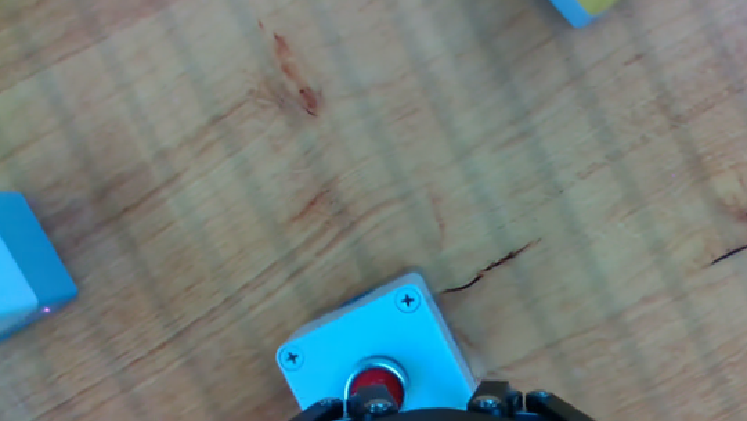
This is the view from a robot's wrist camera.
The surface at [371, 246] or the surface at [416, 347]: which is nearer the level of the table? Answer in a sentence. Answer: The one that's lower is the surface at [371, 246].
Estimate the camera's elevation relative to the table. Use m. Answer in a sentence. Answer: The camera is 0.373 meters above the table.
